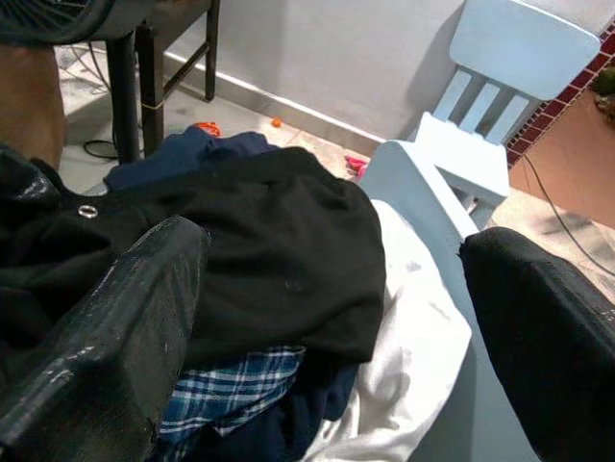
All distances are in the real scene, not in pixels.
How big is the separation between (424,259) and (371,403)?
14.3cm

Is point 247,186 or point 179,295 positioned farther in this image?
point 247,186

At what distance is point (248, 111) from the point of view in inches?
56.99

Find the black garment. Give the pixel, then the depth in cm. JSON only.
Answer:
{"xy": [280, 260], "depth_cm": 22.8}

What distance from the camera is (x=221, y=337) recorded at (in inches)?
7.53

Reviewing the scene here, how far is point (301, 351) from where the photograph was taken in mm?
220

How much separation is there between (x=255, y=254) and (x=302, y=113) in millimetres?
1255

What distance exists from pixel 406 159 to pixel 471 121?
0.92 meters

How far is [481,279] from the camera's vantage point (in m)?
0.09

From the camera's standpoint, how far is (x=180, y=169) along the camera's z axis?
35.0cm

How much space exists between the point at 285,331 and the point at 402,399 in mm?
123

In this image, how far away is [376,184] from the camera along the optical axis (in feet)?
1.49

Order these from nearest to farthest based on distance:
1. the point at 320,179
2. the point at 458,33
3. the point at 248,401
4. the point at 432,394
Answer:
the point at 248,401 → the point at 432,394 → the point at 320,179 → the point at 458,33

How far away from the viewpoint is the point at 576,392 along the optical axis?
6.3 cm

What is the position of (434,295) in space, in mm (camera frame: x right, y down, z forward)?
(111, 59, 335)

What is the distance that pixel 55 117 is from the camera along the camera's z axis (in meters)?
0.70

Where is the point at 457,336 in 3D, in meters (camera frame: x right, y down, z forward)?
(0.121, 0.088, 0.311)

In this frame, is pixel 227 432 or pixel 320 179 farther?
pixel 320 179
